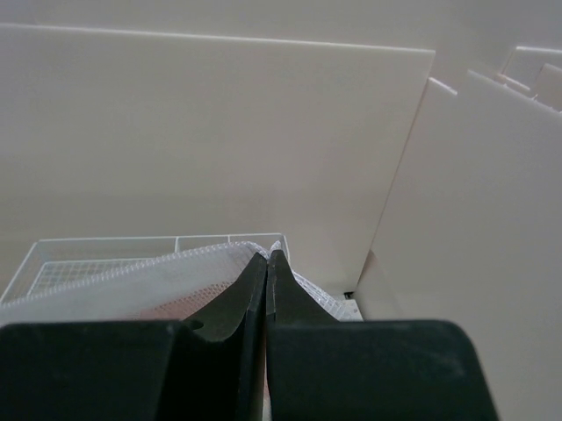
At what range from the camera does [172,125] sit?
518 millimetres

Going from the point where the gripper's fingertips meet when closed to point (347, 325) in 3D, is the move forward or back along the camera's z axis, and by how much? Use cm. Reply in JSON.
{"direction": "back", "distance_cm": 11.6}

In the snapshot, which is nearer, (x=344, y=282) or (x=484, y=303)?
(x=484, y=303)

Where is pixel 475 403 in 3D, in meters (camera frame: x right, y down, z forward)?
(0.016, 0.016, 0.029)

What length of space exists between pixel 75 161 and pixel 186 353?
1.926 feet

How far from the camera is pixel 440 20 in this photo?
497mm

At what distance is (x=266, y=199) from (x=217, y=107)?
0.626 ft

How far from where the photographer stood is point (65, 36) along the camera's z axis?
0.42m

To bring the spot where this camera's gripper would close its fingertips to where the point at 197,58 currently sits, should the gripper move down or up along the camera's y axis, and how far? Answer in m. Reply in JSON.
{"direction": "up", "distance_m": 0.228}

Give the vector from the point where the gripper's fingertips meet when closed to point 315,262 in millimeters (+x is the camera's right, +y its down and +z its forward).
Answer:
(77, 90, 613)

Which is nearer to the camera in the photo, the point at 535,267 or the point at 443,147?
the point at 535,267

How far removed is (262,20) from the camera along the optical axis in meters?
0.46

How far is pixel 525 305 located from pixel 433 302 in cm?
17.0

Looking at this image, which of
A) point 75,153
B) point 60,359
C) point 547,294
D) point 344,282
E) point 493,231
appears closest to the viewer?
point 60,359

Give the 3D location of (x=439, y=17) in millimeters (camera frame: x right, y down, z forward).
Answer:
(226, -282, 495)

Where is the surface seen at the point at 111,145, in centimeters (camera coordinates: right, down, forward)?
(-25.9, -10.3, 52.0)

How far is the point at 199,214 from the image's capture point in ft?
2.06

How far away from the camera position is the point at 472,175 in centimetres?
45.6

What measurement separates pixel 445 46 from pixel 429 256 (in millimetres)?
324

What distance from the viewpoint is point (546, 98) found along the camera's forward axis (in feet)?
1.55

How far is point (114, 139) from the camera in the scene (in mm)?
515

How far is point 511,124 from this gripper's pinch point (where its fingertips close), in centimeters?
38.5

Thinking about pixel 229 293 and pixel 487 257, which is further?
pixel 487 257

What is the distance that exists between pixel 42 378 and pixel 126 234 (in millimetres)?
656

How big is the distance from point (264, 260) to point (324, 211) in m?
0.55

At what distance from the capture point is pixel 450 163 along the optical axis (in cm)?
49.8

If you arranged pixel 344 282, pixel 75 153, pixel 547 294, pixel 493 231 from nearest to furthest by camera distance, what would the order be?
pixel 547 294 < pixel 493 231 < pixel 75 153 < pixel 344 282
